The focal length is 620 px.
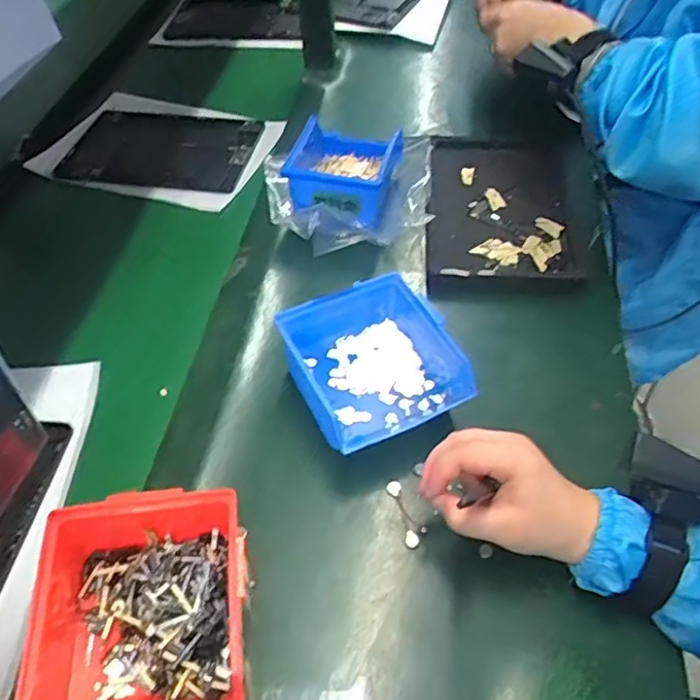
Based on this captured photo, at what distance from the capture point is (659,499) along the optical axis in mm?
382

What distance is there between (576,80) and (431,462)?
1.267 ft

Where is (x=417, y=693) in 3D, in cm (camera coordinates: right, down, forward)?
(4.2, 21.5, 38.7)

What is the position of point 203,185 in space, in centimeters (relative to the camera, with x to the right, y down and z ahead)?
(-18.3, -20.5, 77.0)

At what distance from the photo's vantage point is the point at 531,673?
0.393 metres

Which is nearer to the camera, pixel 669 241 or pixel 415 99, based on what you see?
pixel 669 241

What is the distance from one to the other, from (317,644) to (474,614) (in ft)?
0.351

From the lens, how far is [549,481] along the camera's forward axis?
1.287 feet

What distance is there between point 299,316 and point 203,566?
0.217m

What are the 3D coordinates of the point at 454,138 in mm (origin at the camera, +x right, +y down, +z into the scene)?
(125, -253, 739)

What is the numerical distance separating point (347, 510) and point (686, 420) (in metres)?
0.988

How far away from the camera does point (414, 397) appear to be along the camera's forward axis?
528 millimetres

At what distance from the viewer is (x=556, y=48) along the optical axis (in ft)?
1.825

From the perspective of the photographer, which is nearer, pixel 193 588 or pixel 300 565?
pixel 193 588

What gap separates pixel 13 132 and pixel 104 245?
346 mm

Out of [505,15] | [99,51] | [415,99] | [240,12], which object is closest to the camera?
[505,15]

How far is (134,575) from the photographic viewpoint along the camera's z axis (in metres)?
0.418

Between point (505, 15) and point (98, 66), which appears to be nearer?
point (505, 15)

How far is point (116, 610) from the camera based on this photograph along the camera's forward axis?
0.405 meters

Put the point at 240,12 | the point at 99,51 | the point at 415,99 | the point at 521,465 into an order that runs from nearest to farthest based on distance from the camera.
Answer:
the point at 521,465 < the point at 415,99 < the point at 240,12 < the point at 99,51

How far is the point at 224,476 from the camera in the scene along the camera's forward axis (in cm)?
48.8

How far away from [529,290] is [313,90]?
1.465ft

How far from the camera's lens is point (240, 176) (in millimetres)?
755
